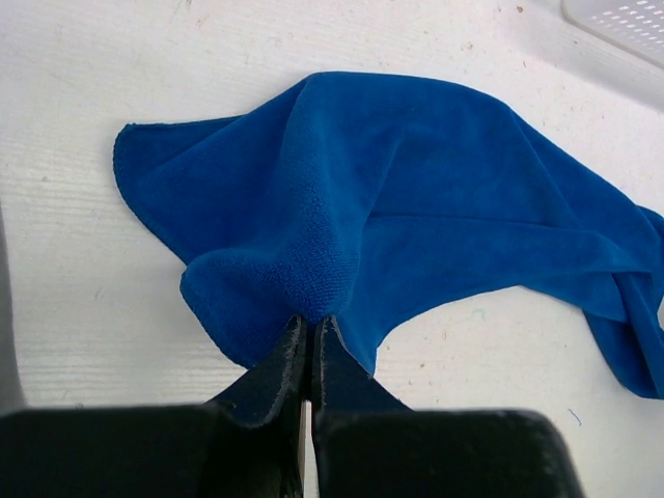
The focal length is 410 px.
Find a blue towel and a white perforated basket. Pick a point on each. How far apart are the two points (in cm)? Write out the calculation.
Blue towel: pixel (367, 199), depth ≈ 27.4 cm
White perforated basket: pixel (628, 23), depth ≈ 34.5 cm
Difference across the image ≈ 28.1 cm
Depth difference = 34.5 - 27.4 = 7.1 cm
Total distance = sqrt(difference across the image^2 + depth difference^2) = sqrt(28.1^2 + 7.1^2) = 29.0 cm
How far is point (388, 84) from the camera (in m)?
0.28
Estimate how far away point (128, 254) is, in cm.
22.5
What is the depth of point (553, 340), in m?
0.36
